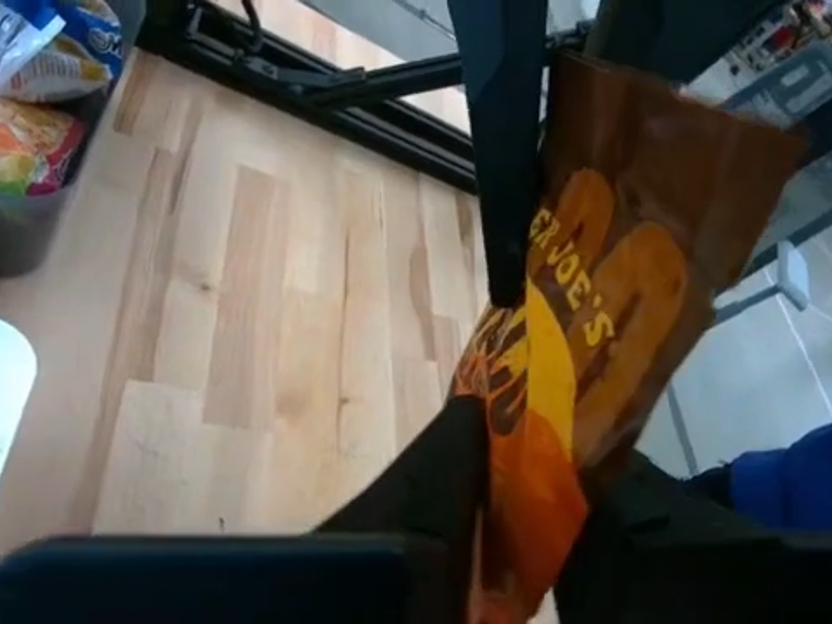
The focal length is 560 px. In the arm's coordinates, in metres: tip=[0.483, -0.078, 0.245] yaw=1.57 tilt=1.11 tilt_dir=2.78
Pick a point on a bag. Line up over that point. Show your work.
Bag: at (621, 260)
Where the gripper would land: (175, 606)
Offset right in the image ≈ -0.019 m, ignoring height (the point only appears right of the landing spot because of the viewpoint)
Offset up in the image ≈ -0.003 m
Image right, in the arm's axes = (cos(yaw), sin(yaw)) = (cos(1.57), sin(1.57)) = (0.001, 1.000)
Image up, in the arm's axes = (-sin(yaw), cos(yaw)) = (-1.000, 0.001)
Move = offset right × image right + offset up × image up = -0.019 × (0.001, 1.000) + (-0.003) × (-1.000, 0.001) = (0.003, -0.019) m
New position = tip + move = (0.483, -0.078) + (0.003, -0.019) = (0.486, -0.097) m
Length of the move = √(0.003² + (-0.019)²) = 0.019 m
Lined up before moving (within 0.02 m)? 0.019 < 0.02, so yes
